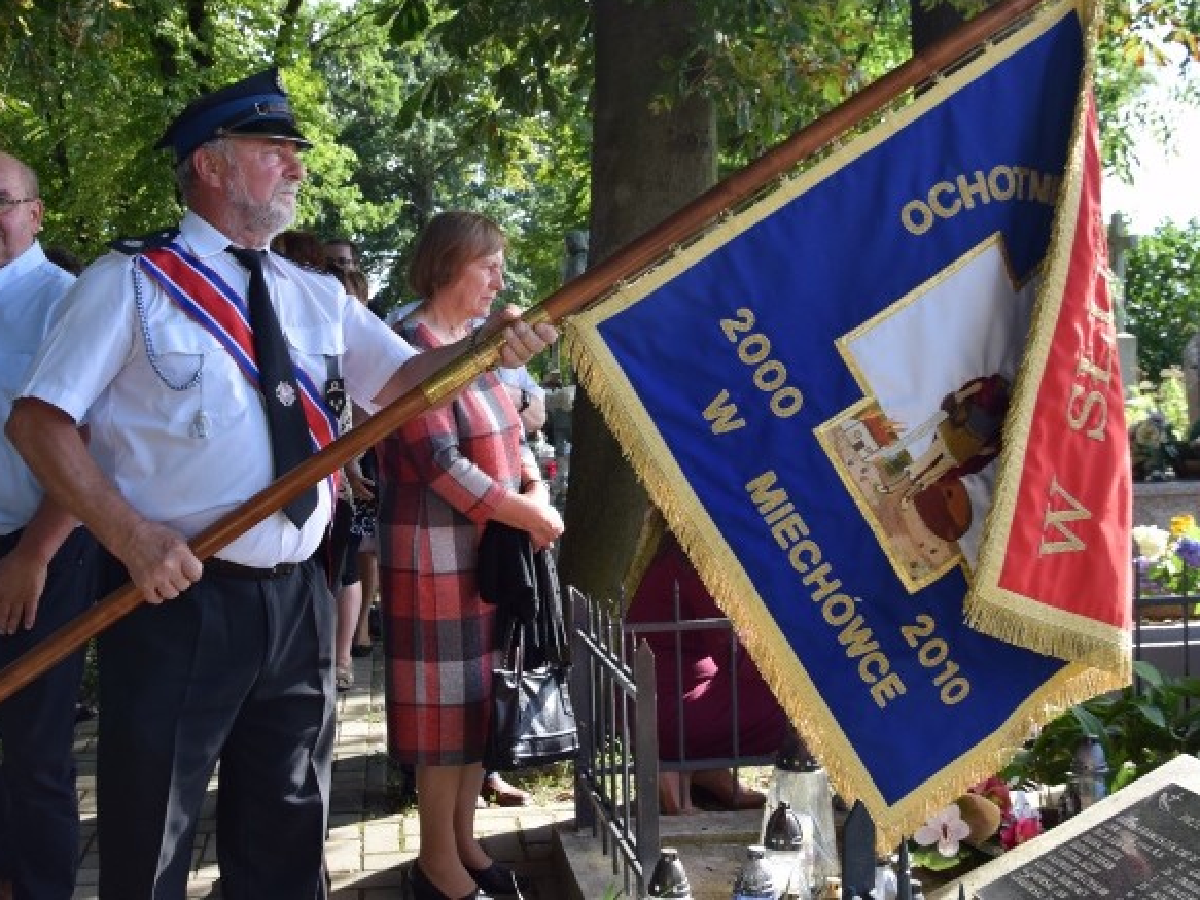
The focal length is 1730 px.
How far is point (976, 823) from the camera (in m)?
4.422
